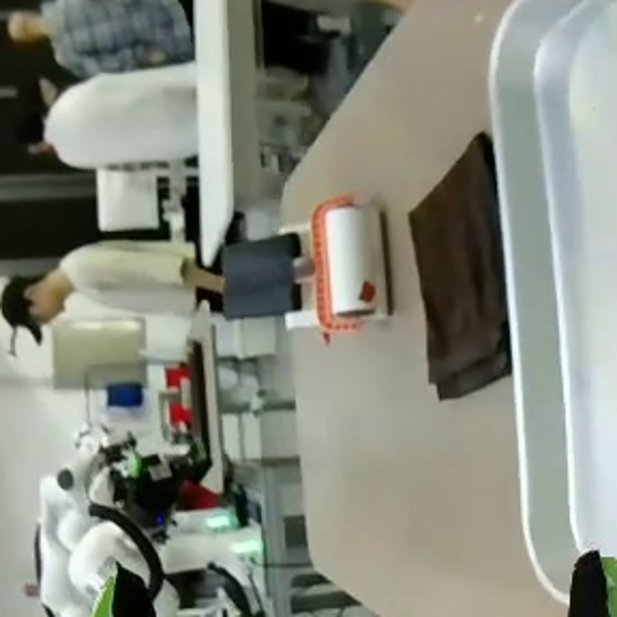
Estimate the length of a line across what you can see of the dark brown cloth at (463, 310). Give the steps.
Real span ~ 17.3 cm
Edges: (450, 171), (471, 390)
Span in pixels = sqrt((471 - 450)**2 + (390 - 171)**2) = 220 px
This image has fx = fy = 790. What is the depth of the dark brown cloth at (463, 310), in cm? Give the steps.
Depth = focal length * real span / span in pixels = 790 * 17.3 / 220 = 62.1 cm
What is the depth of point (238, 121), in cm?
199.1
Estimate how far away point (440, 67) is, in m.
0.626
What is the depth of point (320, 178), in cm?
103.4
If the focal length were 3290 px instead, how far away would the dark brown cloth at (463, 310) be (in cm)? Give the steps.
Depth = focal length * real span / span in pixels = 3290 * 17.3 / 220 = 258.7 cm
